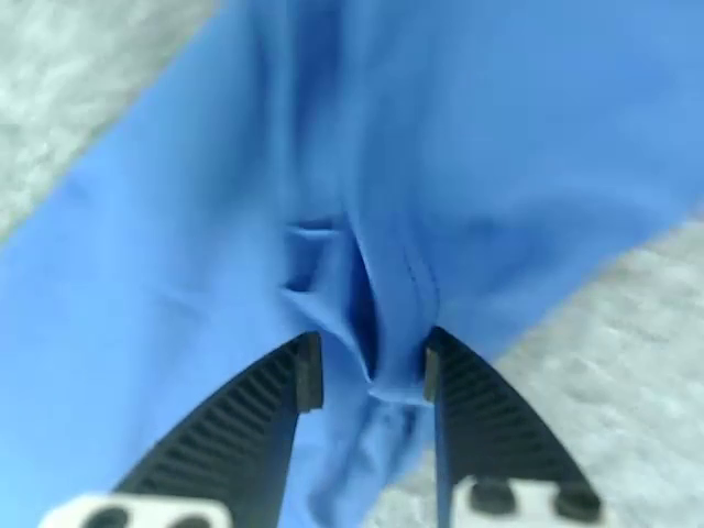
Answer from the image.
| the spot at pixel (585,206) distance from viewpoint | 13.0 cm |
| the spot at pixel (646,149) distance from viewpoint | 12.5 cm |
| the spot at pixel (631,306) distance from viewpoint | 15.7 cm |
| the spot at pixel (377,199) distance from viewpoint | 12.9 cm |
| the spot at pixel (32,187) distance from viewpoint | 13.7 cm |
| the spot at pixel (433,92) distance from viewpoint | 12.1 cm |
